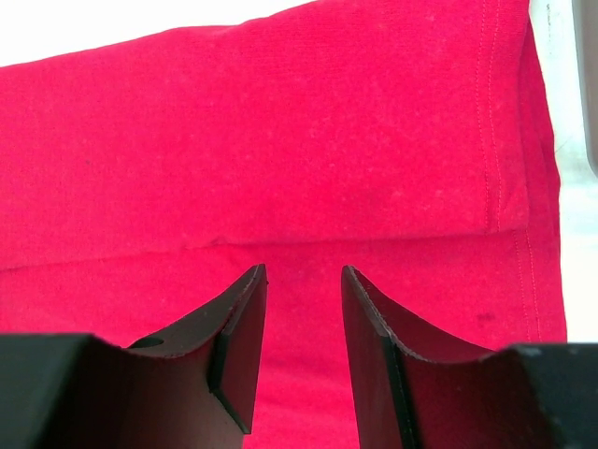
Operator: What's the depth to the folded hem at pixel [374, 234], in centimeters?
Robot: approx. 21.7 centimeters
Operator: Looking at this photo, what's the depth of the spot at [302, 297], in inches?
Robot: approx. 9.0 inches
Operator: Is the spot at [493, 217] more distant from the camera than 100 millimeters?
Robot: yep
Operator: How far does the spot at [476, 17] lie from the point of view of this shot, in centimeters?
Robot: approx. 19.3 centimeters
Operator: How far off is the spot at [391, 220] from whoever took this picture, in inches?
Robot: approx. 8.5 inches
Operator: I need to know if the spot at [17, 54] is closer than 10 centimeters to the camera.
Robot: nope
